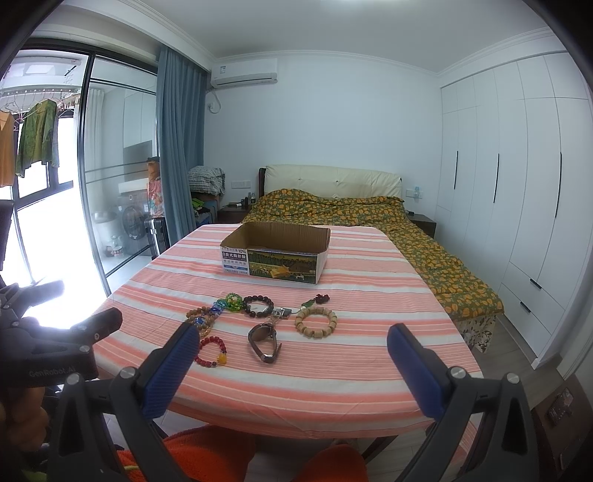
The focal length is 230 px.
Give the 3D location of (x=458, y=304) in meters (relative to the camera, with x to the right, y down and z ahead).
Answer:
(0.850, 0.245, 0.919)

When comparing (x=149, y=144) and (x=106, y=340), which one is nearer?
(x=106, y=340)

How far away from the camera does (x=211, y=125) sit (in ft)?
8.299

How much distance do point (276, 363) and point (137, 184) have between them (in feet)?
9.574

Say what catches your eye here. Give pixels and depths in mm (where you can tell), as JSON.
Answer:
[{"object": "red bead bracelet", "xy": [212, 350]}, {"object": "wristwatch", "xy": [264, 342], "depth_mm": 400}, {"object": "dark bead bracelet", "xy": [258, 305]}, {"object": "bed", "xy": [333, 207], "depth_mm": 2446}, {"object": "tan wooden bracelet", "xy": [316, 322]}, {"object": "open cardboard box", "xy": [276, 252], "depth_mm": 579}]

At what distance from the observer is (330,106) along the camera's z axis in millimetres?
2320

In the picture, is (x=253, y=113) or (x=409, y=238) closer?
(x=409, y=238)

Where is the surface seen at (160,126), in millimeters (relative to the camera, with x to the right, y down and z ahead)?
(-1229, -1212, 1601)

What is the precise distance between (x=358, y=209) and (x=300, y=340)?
2.197 m

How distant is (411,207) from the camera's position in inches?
107.16

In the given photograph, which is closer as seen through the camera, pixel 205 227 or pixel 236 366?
pixel 236 366

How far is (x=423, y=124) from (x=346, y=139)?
111.6 centimetres

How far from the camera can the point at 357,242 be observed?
2.869ft

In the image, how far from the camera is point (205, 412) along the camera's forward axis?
0.272m

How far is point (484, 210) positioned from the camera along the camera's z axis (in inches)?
64.28

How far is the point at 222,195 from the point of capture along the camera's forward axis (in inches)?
111.79

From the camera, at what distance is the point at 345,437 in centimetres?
26.5

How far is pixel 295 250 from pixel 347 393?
545 millimetres
